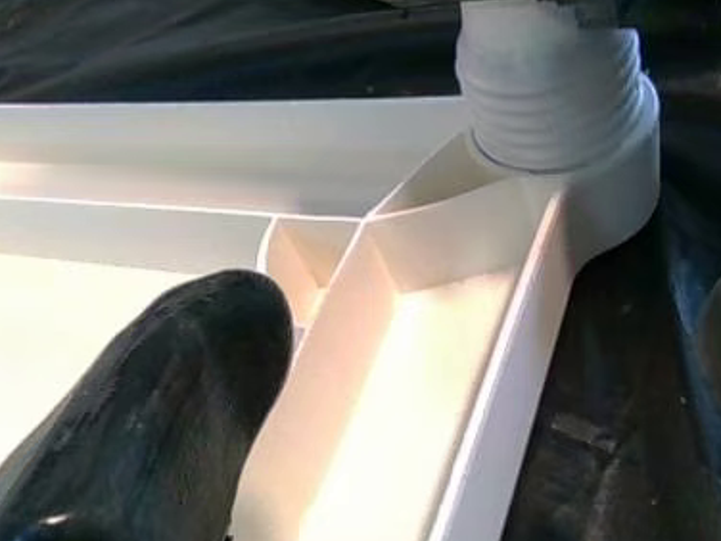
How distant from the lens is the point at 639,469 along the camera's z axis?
19.5 centimetres

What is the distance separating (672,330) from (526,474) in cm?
5.8

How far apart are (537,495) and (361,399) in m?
0.056

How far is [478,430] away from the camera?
0.564 feet

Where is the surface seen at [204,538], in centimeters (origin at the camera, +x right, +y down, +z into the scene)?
(-1.6, 2.7, 8.2)

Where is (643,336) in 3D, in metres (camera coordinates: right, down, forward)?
(0.081, 0.019, 0.217)

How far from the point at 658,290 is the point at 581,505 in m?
0.069

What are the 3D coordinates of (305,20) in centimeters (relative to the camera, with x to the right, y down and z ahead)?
(-2.8, -13.3, 41.0)

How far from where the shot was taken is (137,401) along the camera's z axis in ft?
0.236

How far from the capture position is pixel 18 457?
6.8 centimetres

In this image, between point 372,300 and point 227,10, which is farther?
point 227,10

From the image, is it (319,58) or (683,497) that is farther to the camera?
(319,58)

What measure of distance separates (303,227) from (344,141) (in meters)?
0.061

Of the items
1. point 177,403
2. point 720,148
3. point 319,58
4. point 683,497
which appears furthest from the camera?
point 319,58

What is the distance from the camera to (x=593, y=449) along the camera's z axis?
7.98 inches

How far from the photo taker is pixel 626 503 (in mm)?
191

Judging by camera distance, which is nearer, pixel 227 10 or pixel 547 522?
pixel 547 522

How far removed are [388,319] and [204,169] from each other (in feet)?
0.453

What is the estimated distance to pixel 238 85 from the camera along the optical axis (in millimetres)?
388

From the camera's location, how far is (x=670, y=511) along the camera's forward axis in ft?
0.608

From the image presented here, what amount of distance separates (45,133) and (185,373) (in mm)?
335

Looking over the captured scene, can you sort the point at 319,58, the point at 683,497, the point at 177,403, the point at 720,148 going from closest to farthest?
the point at 177,403 < the point at 683,497 < the point at 720,148 < the point at 319,58

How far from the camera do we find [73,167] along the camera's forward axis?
1.252 ft
